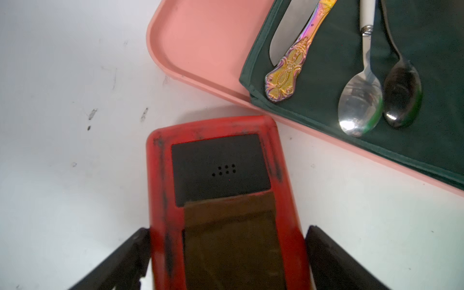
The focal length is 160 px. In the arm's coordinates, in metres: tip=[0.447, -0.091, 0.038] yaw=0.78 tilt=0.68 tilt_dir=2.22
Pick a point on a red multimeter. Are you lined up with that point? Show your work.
Red multimeter: at (220, 175)
Where the gripper would land if it went straight down: (229, 233)
Offset right in the image: about -0.007 m
Offset up in the image: about 0.032 m
Image right, in the arm's axes = (cos(yaw), sin(yaw)) = (cos(0.78), sin(0.78)) = (0.711, 0.703)
Image up, in the arm's axes = (-sin(yaw), cos(yaw)) = (-0.703, 0.711)
Move = offset right * image right + offset up * image up = -0.007 * (0.711, 0.703) + 0.032 * (-0.703, 0.711) = (-0.027, 0.018) m
Target = tip + move = (0.447, -0.091) + (-0.027, 0.018) = (0.420, -0.073) m
Length of the move = sqrt((-0.027)^2 + 0.018^2) = 0.032 m
Lined up (within 0.02 m)? 0.032 >= 0.02, so no
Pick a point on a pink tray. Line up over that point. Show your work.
Pink tray: at (201, 38)
Where the gripper would land if it went straight down: (229, 233)
Offset right in the image: about -0.023 m
Offset up in the image: about 0.145 m
Image right, in the arm's axes = (cos(yaw), sin(yaw)) = (cos(0.78), sin(0.78)) = (0.711, 0.703)
Image up, in the arm's axes = (-sin(yaw), cos(yaw)) = (-0.703, 0.711)
Move = offset right * image right + offset up * image up = -0.023 * (0.711, 0.703) + 0.145 * (-0.703, 0.711) = (-0.118, 0.087) m
Target = tip + move = (0.447, -0.091) + (-0.118, 0.087) = (0.329, -0.004) m
Length of the move = sqrt((-0.118)^2 + 0.087^2) = 0.147 m
Lined up before the move (within 0.02 m)? 0.147 >= 0.02, so no
